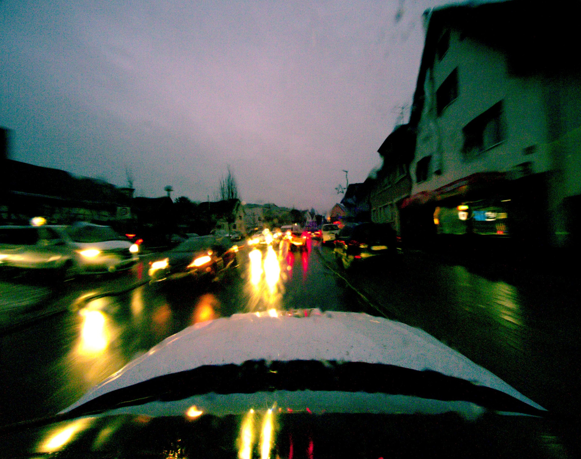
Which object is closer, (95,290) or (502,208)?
(95,290)

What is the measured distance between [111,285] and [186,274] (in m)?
2.86

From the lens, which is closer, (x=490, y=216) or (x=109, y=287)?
(x=109, y=287)

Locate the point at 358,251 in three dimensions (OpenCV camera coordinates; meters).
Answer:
(2.16, 0.76, 7.31)

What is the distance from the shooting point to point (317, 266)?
9.14 m

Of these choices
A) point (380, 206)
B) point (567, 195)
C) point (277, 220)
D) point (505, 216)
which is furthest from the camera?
point (277, 220)

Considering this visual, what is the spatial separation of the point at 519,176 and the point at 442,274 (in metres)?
3.63

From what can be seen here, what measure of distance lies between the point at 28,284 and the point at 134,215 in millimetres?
9911

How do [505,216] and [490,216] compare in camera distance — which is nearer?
[505,216]

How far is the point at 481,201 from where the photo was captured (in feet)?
26.6

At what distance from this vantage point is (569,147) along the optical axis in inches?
221

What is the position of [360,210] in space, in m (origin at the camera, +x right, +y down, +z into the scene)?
(9.43, -2.50, 30.83)

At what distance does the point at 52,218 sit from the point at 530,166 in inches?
1241

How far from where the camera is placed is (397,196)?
16.9 m

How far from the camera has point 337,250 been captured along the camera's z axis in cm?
1064

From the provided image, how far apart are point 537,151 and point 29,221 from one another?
106 ft

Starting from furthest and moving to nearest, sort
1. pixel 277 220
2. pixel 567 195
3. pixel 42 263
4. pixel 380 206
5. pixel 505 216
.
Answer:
1. pixel 277 220
2. pixel 380 206
3. pixel 42 263
4. pixel 505 216
5. pixel 567 195

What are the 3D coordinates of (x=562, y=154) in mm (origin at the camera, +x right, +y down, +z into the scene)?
(6955, -1901, 5645)

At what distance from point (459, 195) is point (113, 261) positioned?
1367 centimetres

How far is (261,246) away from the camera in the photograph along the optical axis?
1963 centimetres

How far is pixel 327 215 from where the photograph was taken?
35521 millimetres

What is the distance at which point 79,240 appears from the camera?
7.30 m

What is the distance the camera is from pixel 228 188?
853 inches
